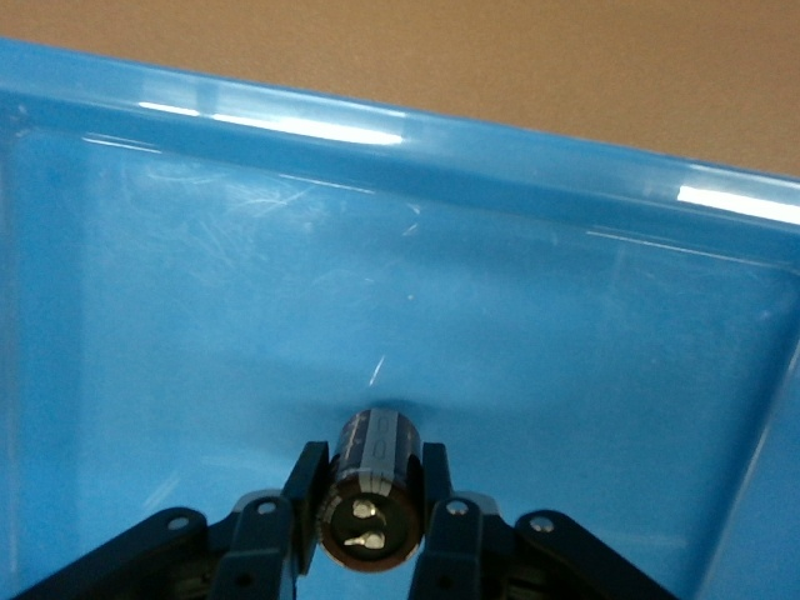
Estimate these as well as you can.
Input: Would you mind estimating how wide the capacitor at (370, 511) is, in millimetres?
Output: 26 mm.
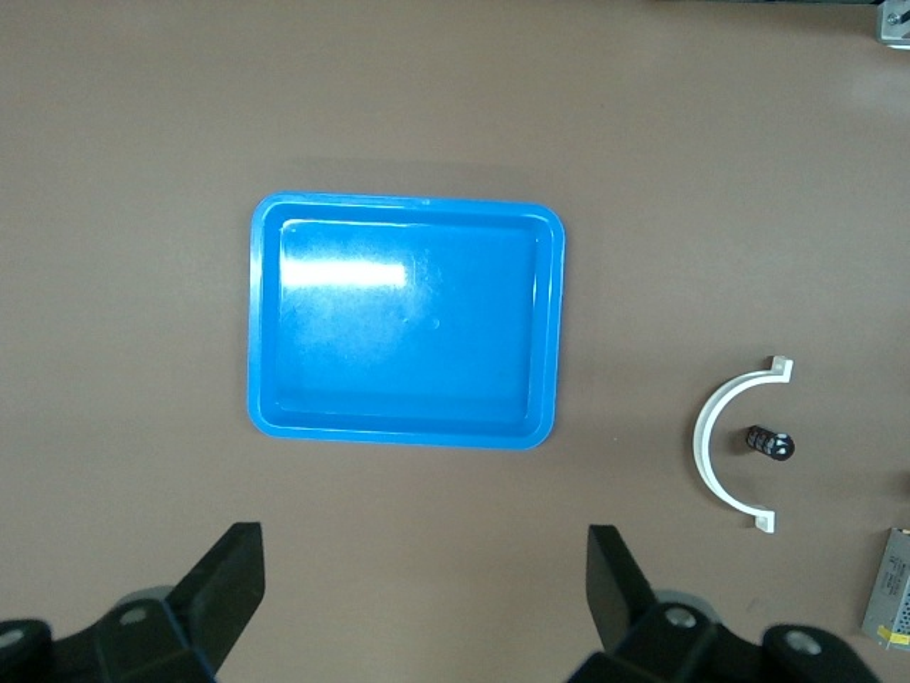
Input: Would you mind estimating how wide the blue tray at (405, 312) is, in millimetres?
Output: 332 mm.
